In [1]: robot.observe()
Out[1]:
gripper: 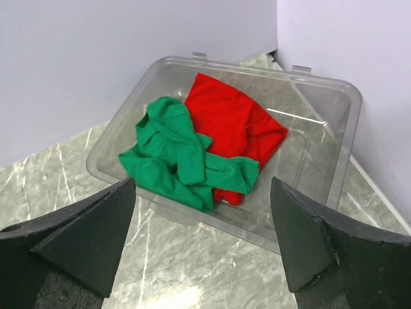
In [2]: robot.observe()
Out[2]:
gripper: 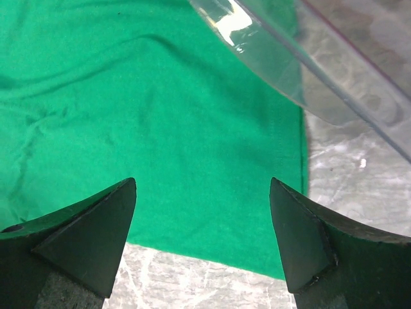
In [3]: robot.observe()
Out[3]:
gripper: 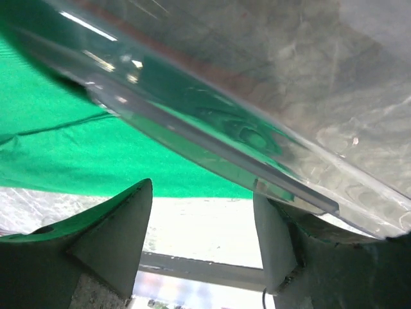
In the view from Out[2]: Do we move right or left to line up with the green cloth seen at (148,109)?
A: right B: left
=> B
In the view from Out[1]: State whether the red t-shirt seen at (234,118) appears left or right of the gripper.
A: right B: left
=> A
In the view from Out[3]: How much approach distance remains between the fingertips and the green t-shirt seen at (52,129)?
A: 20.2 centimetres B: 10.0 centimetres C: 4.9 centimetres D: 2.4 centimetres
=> B
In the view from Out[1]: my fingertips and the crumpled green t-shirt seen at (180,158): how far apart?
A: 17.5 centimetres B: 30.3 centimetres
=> B
